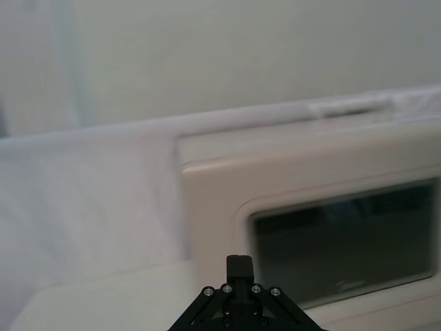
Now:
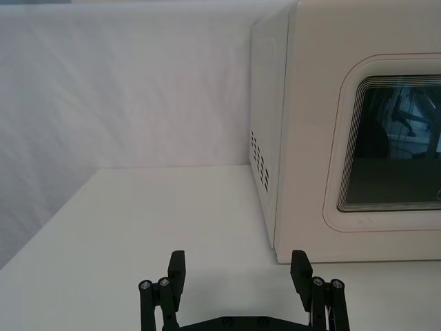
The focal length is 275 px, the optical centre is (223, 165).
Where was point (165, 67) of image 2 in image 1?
[102, 182]
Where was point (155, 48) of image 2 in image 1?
[90, 167]
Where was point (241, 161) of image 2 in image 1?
[186, 257]
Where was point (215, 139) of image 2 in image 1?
[159, 239]
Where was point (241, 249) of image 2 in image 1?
out of view
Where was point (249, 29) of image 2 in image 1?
[175, 141]
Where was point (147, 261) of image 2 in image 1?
out of view
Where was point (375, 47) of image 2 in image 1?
[253, 192]
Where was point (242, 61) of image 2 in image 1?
[174, 167]
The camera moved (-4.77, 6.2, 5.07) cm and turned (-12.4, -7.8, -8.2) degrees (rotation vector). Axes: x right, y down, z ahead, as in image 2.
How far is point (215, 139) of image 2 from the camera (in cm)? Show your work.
In image 1: (159, 239)
Lens distortion: small
Without the rotation = (159, 239) rotated by (12.4, 7.8, 8.2) degrees = (194, 170)
Parallax in y = 170 - 139 = 31 px
Pixels from centre = 170 - 165 = 5 px
Depth = (focal length · move down - pixels from centre · move ahead) / parallax = (275 · 6.2 - 5 · 5.07) / 31 = (1705 - 25.35) / 31 = 1679.65 / 31 = 54.2 cm
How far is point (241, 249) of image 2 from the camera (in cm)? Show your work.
In image 1: out of view, so can't triangulate
Depth ≈ 32.4 cm
